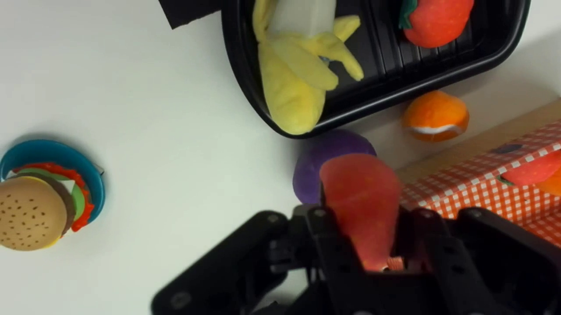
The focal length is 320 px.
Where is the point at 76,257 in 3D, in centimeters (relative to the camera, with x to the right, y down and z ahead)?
(-22.9, 11.1, 36.0)

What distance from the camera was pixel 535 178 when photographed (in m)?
0.292

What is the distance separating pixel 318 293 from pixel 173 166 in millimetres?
273

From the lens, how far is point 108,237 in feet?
1.160

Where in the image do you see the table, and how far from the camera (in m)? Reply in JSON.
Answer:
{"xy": [183, 175], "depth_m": 0.334}

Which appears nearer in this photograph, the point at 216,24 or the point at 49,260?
the point at 216,24

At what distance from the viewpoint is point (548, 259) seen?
0.321 feet

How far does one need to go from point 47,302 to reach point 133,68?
30.1 cm

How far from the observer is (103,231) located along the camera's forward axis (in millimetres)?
350

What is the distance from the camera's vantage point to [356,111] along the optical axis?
29.7 centimetres

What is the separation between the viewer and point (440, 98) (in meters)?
0.281

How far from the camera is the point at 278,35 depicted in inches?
9.80

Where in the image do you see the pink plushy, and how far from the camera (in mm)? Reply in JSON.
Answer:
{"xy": [360, 187], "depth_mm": 139}

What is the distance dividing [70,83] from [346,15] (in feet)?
0.844

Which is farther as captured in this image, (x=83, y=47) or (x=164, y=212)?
(x=164, y=212)

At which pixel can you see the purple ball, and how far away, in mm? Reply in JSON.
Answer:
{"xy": [313, 162], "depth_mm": 284}

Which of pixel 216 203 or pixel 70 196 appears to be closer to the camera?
pixel 70 196

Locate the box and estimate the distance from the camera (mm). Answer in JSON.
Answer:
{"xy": [514, 201], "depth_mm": 362}

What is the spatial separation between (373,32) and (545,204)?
28.5 centimetres

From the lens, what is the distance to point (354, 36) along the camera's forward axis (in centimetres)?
29.2

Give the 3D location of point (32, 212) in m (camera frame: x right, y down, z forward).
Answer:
(-0.207, 0.045, 0.267)
